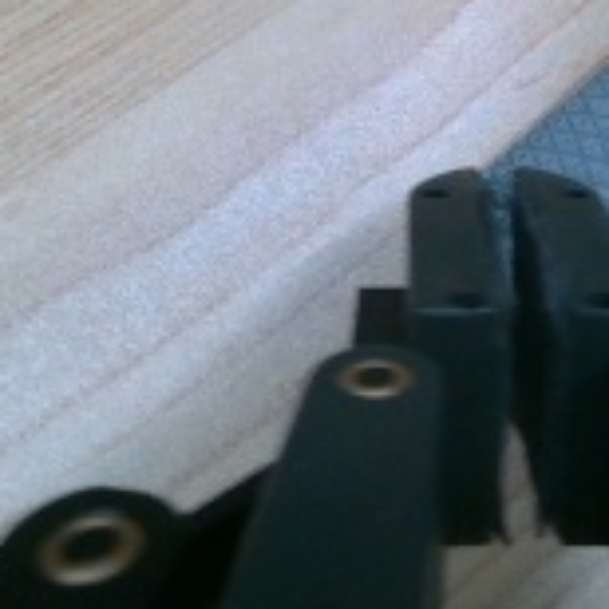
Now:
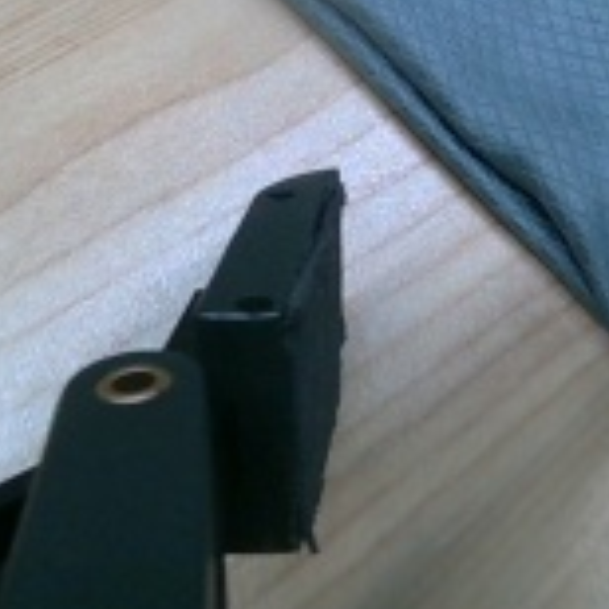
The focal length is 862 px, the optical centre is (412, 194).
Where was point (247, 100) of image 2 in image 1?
[162, 273]
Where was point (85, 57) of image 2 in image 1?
out of view
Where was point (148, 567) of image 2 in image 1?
on the gripper
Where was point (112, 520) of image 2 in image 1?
on the gripper
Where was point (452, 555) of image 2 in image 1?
out of view
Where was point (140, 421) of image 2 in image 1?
on the gripper
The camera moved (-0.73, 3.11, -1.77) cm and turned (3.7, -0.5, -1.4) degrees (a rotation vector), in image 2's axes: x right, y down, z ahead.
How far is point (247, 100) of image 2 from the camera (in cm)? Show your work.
Same point in image 1: (162, 273)
Lens distortion: small
Without the rotation = (162, 273) rotated by (-3.7, 0.5, 1.4) degrees = (166, 323)
Disparity in y = 323 - 100 = 223 px
Pixels from centre = 323 - 194 = 129 px
Depth = (focal length * move down - pixels from centre * move ahead) / disparity = (862 * 3.11 - 129 * (-1.77)) / 223 = (2680.82 - (-228.33)) / 223 = 2909.15 / 223 = 13.0 cm
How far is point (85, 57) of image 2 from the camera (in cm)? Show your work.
Same point in image 1: out of view, so can't triangulate
Estimated depth ~ 13.1 cm
